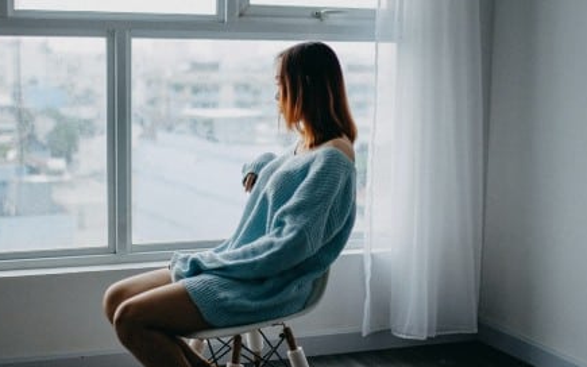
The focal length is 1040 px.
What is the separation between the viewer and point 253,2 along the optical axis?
4087 mm

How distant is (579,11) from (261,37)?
1.21 m

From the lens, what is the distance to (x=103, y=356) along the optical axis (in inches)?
152

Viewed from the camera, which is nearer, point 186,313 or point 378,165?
point 186,313

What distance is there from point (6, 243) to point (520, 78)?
2.09 m

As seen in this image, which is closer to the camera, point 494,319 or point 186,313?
point 186,313

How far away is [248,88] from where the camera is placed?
4.15 meters

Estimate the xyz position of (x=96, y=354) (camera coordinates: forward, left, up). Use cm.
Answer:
(385, 73, -64)

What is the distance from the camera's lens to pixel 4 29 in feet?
12.1

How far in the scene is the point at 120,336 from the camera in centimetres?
287

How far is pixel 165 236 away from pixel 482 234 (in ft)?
4.40

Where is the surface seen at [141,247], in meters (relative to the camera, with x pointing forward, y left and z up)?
(4.00, 0.59, -0.25)

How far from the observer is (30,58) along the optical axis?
376 centimetres

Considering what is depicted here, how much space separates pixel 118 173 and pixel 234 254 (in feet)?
3.70

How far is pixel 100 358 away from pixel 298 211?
1333 mm

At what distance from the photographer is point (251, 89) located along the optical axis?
163 inches

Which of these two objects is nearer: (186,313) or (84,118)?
(186,313)

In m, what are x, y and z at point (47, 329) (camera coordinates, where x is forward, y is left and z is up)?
(3.78, 0.90, -0.54)

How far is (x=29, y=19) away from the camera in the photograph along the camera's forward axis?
12.2 ft

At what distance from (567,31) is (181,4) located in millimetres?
1451

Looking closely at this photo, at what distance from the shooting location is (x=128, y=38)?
3.88m
